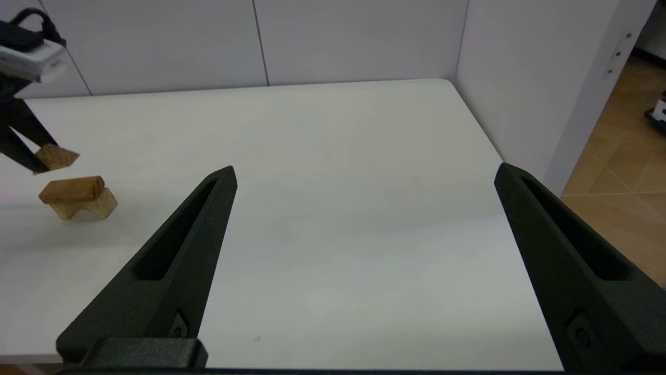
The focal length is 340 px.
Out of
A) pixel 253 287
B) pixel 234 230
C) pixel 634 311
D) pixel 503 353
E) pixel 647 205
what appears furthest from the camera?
pixel 647 205

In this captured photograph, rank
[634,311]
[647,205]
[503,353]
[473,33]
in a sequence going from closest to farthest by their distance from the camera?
[634,311] → [503,353] → [473,33] → [647,205]

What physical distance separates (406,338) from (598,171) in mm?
1643

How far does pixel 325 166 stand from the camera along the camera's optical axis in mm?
471

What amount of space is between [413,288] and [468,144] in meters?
0.272

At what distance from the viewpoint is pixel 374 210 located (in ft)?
1.300

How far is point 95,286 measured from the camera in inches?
13.18

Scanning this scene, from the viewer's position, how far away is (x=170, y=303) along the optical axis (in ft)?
0.242

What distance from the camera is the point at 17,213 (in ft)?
1.414

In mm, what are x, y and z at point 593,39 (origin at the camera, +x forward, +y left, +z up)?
(295, -230, 133)

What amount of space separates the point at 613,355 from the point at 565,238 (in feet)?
0.091

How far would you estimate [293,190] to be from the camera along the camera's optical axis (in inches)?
17.09

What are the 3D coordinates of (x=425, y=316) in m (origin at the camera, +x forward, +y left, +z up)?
(0.290, -0.080, -0.110)

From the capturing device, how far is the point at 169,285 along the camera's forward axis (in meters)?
0.074

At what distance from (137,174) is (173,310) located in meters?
0.482

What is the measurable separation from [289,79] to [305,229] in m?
0.394

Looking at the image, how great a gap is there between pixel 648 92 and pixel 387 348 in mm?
2598

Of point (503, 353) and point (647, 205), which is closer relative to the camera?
point (503, 353)

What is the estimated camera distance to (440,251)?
13.54 inches

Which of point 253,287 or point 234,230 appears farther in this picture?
point 234,230

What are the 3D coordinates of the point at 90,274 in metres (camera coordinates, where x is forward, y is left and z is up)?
(0.347, 0.253, -0.088)

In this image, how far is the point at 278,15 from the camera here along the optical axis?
0.592 m

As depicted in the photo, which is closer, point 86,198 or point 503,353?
point 503,353
